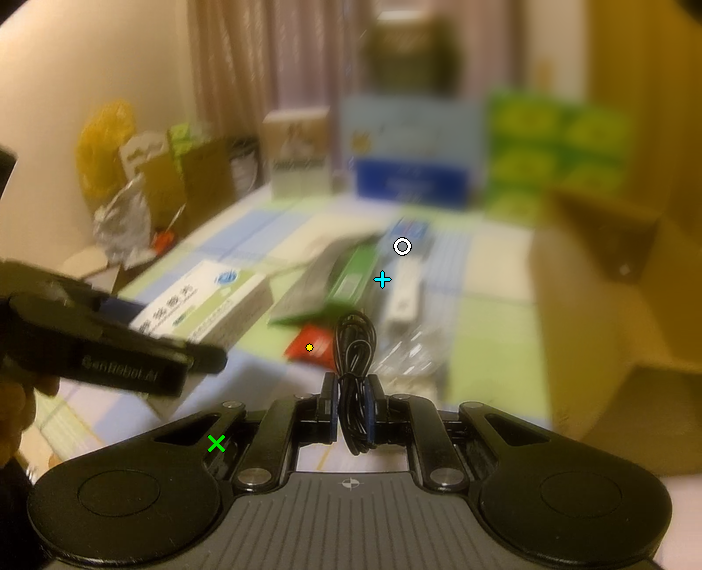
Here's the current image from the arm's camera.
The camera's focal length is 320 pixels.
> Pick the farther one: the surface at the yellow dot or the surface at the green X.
surface at the yellow dot
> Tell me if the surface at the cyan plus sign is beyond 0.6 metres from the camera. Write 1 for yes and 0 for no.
0
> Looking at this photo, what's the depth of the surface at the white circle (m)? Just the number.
0.451
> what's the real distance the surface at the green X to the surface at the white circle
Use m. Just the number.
0.414
